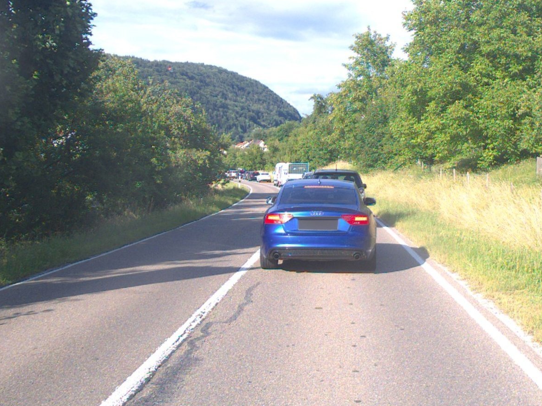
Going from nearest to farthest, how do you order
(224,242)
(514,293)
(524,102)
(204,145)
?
1. (514,293)
2. (224,242)
3. (524,102)
4. (204,145)

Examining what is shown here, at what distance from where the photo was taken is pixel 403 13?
132ft

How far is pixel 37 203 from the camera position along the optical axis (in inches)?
691

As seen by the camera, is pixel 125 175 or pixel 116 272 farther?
pixel 125 175

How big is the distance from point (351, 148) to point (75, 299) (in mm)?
67298

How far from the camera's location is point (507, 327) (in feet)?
24.0

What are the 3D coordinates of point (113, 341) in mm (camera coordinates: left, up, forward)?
(1402, -1176, 6894)

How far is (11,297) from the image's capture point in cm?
923

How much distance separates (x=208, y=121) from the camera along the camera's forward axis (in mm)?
48213

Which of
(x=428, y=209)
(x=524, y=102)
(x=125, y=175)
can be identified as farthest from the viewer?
(x=524, y=102)

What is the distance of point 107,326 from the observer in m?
7.45

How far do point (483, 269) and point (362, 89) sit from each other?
63314 millimetres

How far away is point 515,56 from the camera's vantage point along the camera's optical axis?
137ft

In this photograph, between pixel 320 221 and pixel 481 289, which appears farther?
pixel 320 221

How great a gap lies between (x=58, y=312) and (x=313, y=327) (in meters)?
2.85

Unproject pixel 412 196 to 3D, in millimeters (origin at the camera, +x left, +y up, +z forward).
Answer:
(-5925, 229, 30875)

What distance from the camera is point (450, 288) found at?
9669mm

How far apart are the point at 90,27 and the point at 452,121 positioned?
26.6m

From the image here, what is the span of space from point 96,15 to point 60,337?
8953 mm

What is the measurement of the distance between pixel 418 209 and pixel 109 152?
11.7 metres

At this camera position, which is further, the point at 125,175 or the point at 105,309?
the point at 125,175

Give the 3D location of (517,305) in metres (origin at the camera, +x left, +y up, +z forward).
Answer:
(-2.80, -1.12, 8.33)

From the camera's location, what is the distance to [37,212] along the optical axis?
19.2 meters
